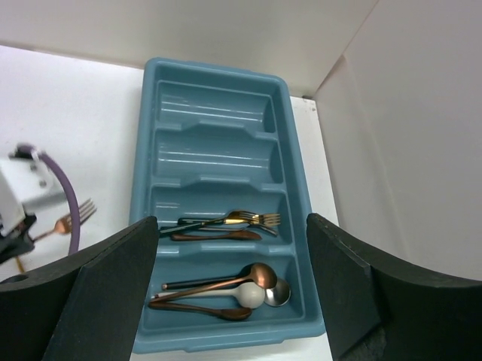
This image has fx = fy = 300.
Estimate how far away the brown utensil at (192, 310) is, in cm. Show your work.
True size ≈ 15.4 cm
Edge pixels: (150, 308), (250, 315)
Size in the image = √((250 − 150)² + (315 − 308)²) = 100 px
Depth = focal length × true size / size in the image = 300 × 15.4 / 100 = 46.2 cm
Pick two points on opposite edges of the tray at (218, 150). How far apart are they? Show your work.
True size ≈ 29.2 cm
Edge pixels: (131, 206), (309, 201)
Size in the image = √((309 − 131)² + (206 − 201)²) = 178 px
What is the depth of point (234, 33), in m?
0.620
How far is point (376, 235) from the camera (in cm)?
55.0
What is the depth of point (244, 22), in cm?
59.8
